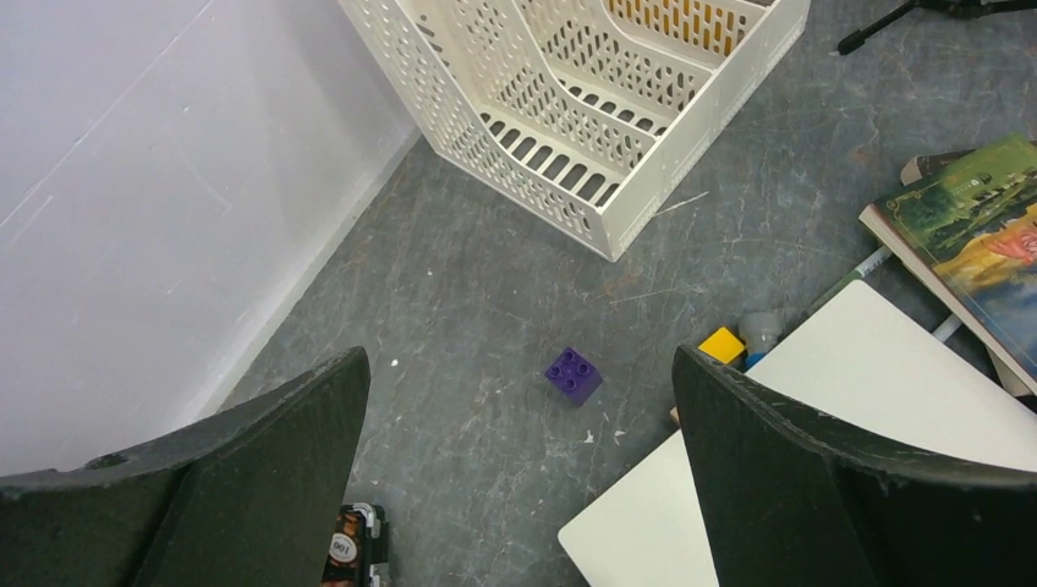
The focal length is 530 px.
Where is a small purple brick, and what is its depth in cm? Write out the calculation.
Pixel: (574, 376)
Edge pixels: (557, 360), (592, 392)
Span in the image = sqrt((592 - 557)^2 + (392 - 360)^2) = 47 px
True span ≈ 4.0 cm
Distance from the camera = focal length * true span / span in the image = 530 * 4.0 / 47 = 45.1 cm
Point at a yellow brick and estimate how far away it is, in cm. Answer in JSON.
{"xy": [729, 345], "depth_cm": 42.9}
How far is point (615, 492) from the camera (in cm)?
37.8
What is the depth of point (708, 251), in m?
0.479
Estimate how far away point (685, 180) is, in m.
0.513
